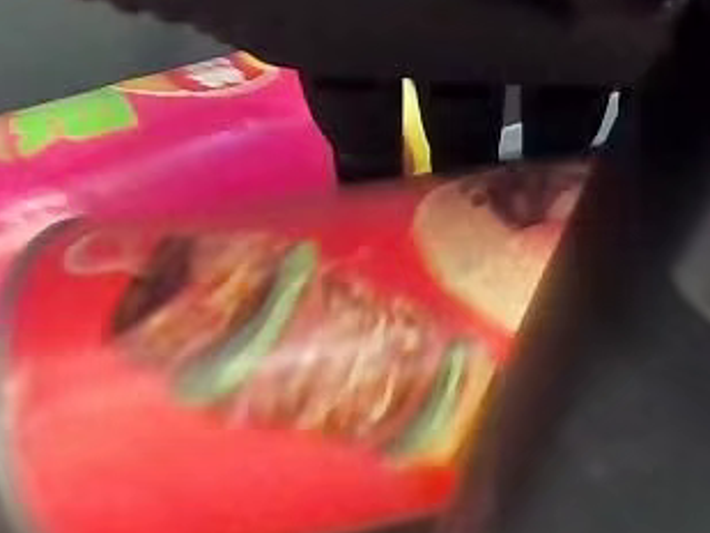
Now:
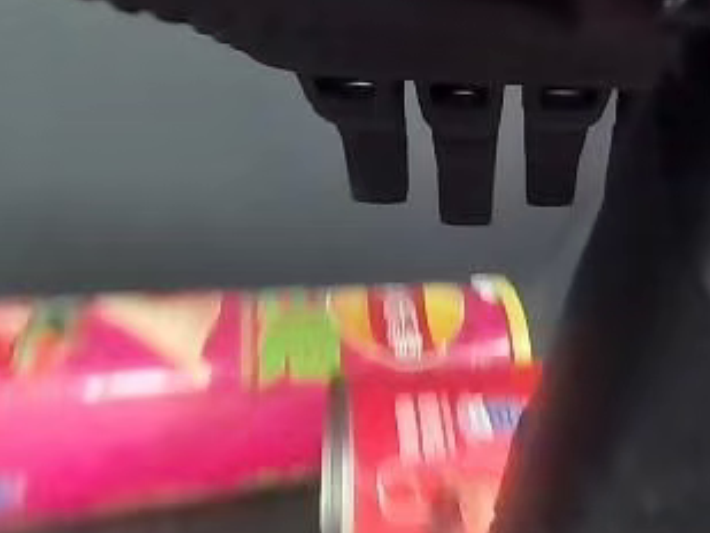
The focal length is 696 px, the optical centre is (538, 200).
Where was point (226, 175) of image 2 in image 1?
out of view
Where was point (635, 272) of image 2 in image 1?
on the gripper
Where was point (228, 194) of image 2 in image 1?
out of view
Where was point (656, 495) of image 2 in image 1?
on the gripper
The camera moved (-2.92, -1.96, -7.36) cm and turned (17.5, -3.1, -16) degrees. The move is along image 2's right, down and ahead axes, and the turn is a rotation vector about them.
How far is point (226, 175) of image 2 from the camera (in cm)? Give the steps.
Same point in image 1: out of view, so can't triangulate
Estimated depth: about 28.3 cm
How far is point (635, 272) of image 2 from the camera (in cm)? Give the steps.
Same point in image 1: it moves with the camera, so can't triangulate
Estimated depth: about 6.1 cm
